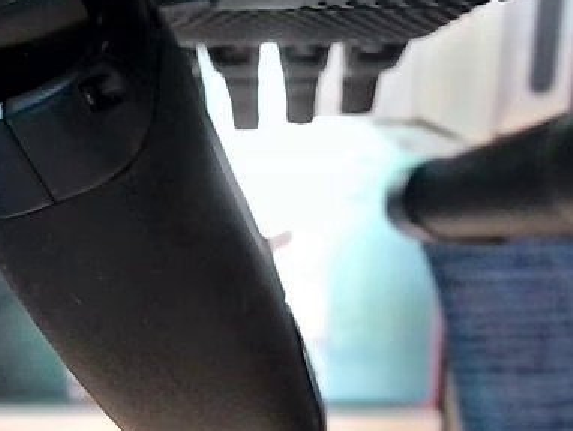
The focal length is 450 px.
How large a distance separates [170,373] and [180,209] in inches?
1.14

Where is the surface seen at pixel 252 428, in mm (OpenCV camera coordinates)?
(-6, 37, 82)

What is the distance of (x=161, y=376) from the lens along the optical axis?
0.074m

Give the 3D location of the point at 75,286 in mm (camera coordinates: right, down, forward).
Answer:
(-30, 10, 63)

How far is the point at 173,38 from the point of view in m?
0.061

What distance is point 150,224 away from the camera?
62mm

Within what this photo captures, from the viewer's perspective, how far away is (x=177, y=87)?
6.1 cm

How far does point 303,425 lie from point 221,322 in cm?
3.1

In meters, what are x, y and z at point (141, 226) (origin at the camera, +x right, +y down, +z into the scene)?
(-0.020, 0.001, 0.061)

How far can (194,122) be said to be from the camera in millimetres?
63

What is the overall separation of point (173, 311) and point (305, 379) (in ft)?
0.105

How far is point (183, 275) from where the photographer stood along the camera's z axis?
0.219 feet

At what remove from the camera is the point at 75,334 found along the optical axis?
6.8 cm

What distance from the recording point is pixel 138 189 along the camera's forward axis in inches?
2.32

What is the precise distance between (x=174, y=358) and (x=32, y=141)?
40mm

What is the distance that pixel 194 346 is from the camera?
0.072 metres

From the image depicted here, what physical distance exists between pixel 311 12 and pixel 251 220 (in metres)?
0.035
